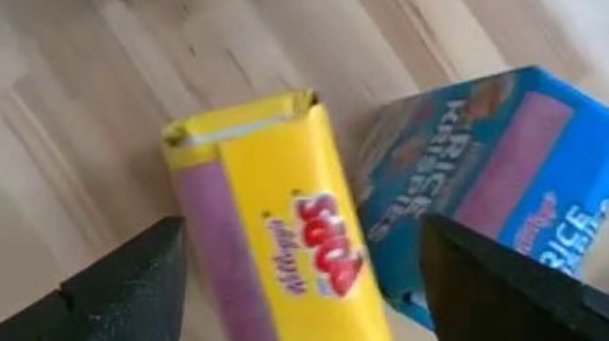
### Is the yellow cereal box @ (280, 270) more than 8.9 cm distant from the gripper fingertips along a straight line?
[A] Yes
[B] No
B

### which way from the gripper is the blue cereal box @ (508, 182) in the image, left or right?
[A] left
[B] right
B

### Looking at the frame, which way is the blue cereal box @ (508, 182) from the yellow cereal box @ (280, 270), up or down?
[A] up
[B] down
A

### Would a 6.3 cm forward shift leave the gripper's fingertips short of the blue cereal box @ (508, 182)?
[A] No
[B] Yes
A

